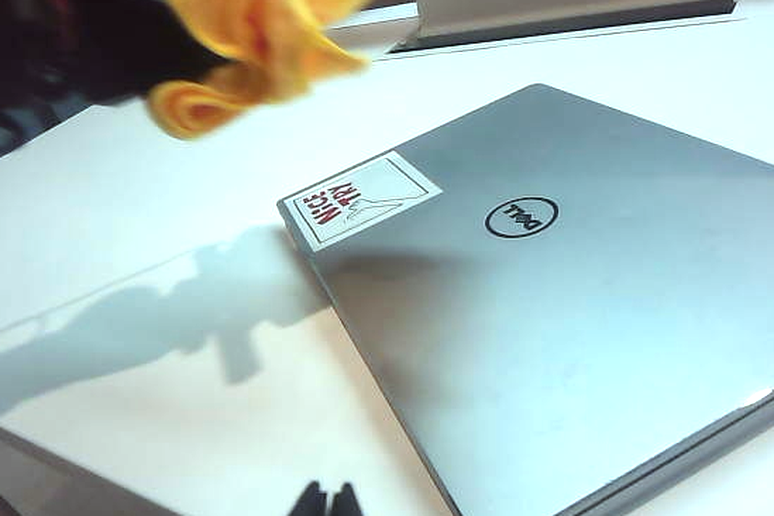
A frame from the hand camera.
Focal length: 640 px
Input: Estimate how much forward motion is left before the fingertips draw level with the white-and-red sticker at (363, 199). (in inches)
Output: 12.8
